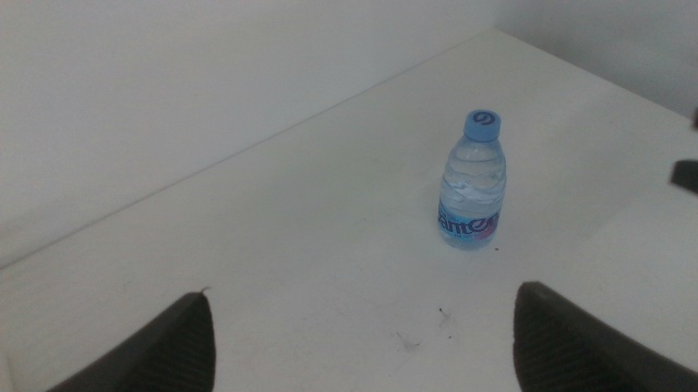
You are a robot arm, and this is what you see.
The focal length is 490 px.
The bottle sits 46.1 cm from the camera.
With respect to the fingers, the bottle is located on the right.
